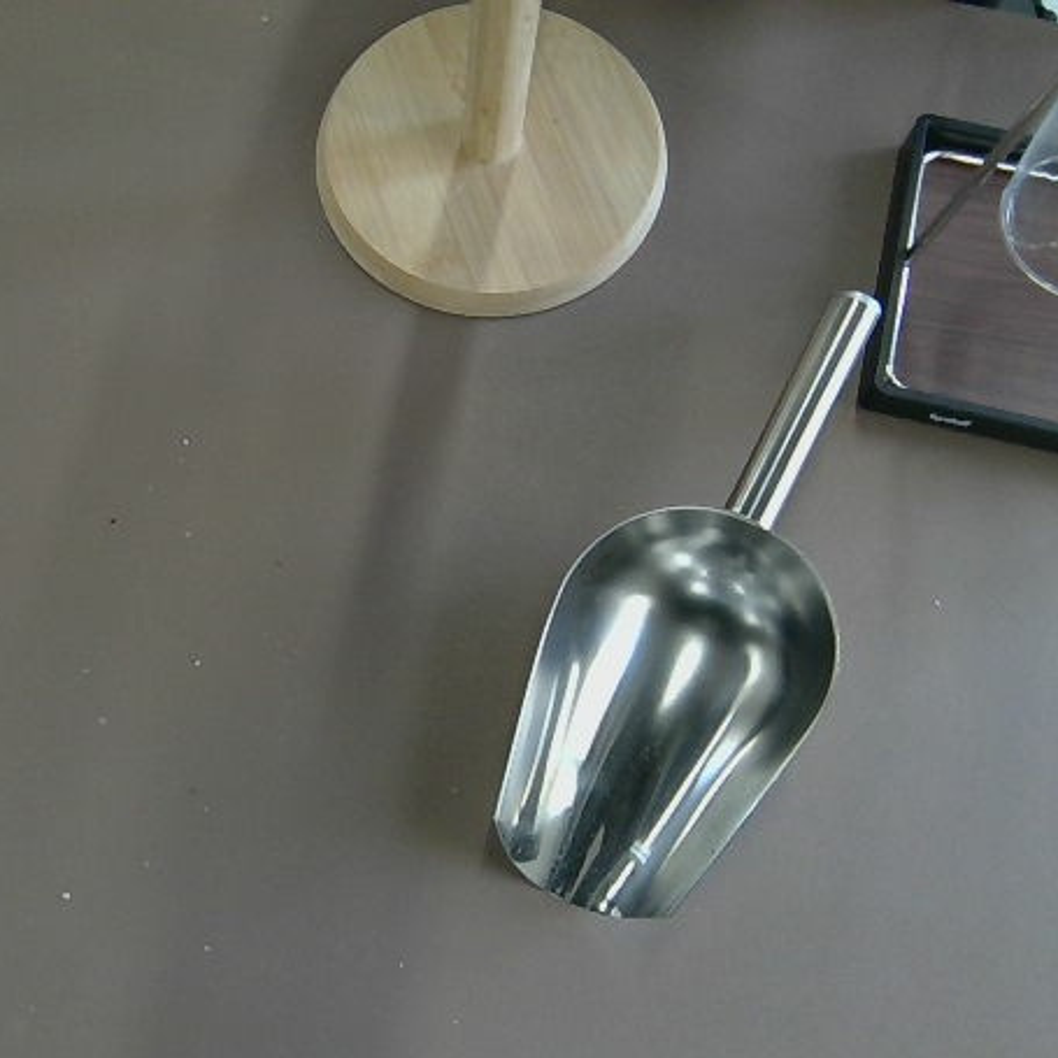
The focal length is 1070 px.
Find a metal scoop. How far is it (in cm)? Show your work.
Pixel: (682, 673)
Endpoints: (565, 897), (866, 296)
Apparent size = sqrt((866 - 565)^2 + (897 - 296)^2) = 672 px
Actual size ≈ 23.7 cm
Depth = focal length * actual size / apparent size = 1070 * 23.7 / 672 = 37.7 cm
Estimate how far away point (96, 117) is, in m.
0.482
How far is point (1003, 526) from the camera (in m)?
0.421
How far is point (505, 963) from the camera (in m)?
0.382
